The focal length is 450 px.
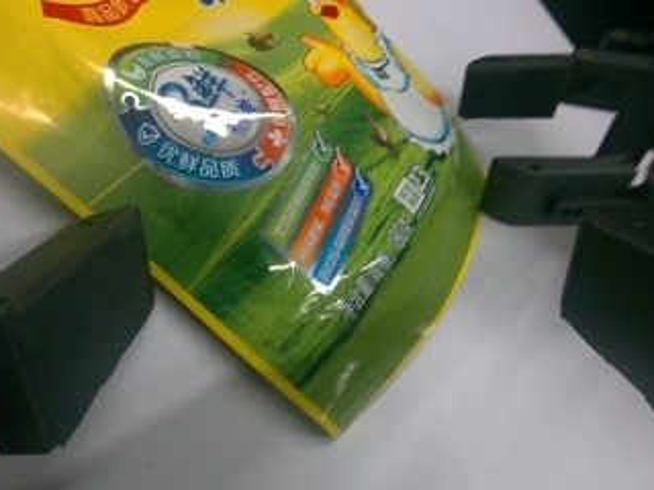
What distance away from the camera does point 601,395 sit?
176mm

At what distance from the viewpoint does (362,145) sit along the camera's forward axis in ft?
0.397

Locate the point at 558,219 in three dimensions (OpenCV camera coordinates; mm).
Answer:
(74, -8, 141)

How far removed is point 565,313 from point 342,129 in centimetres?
7.0

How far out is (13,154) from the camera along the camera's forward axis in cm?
8.2

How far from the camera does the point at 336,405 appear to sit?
100mm

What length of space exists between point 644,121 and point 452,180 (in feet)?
0.308

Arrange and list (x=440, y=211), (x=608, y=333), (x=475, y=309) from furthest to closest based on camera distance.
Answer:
(x=475, y=309), (x=440, y=211), (x=608, y=333)

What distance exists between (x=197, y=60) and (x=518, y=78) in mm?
127

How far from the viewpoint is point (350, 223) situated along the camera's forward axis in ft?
0.356

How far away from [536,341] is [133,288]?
0.148 meters

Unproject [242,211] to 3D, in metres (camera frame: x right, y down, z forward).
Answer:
(-0.018, -0.007, 0.096)

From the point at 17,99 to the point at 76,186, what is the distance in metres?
0.020

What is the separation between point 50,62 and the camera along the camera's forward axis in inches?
3.47

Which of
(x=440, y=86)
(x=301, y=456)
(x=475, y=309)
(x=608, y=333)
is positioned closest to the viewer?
(x=608, y=333)

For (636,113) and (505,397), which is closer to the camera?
(505,397)

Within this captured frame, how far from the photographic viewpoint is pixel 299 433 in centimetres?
10.1

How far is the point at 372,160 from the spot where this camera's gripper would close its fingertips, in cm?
2.4

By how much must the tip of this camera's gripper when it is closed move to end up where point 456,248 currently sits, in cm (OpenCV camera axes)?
(3.3, 0.5, 2.2)

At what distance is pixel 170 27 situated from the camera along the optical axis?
0.109m

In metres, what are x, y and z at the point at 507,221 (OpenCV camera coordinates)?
(0.059, -0.008, 0.145)

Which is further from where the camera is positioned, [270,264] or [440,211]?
[440,211]

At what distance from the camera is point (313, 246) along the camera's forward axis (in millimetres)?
102

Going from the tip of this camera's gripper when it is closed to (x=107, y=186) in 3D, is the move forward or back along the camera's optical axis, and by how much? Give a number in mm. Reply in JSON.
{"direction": "back", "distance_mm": 20}

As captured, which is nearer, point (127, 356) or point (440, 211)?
point (127, 356)

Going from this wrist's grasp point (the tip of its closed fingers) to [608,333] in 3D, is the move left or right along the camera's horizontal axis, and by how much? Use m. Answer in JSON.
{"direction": "right", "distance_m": 0.044}
